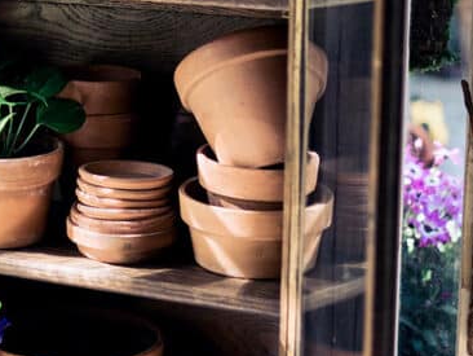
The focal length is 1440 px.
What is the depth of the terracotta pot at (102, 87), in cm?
218.9
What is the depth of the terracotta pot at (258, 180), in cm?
195.1
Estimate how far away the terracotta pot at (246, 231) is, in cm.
196.9
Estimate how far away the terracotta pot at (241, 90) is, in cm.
195.5
